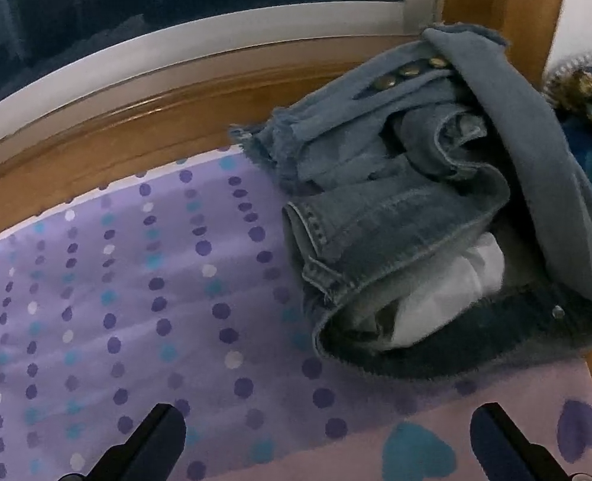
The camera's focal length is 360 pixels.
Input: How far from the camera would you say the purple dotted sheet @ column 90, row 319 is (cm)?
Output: 23.0 cm
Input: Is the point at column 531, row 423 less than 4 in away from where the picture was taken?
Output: no
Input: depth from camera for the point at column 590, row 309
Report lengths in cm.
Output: 18.9 cm
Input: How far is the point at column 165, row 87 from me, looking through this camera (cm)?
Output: 32.2 cm
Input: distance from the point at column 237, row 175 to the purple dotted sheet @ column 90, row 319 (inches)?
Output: 6.6 in
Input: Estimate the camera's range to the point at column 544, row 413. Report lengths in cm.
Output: 18.7 cm
